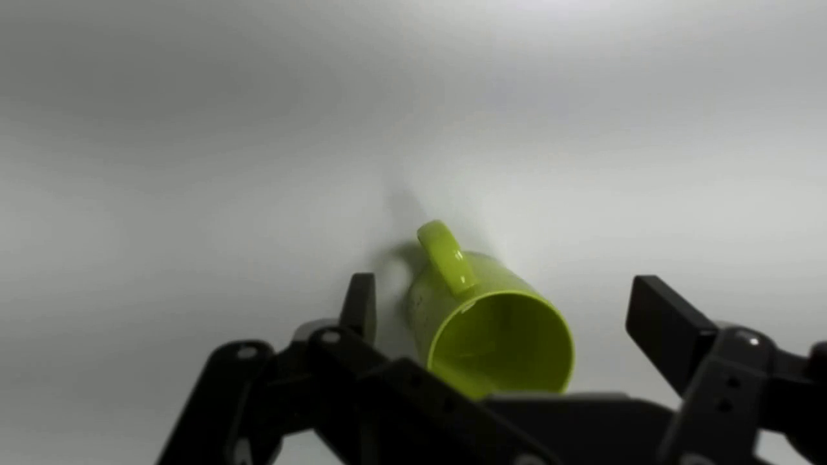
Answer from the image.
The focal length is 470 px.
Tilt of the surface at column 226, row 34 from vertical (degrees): 90
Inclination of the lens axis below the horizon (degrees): 77
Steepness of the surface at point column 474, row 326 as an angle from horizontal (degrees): 6
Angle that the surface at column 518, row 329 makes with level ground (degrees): 78
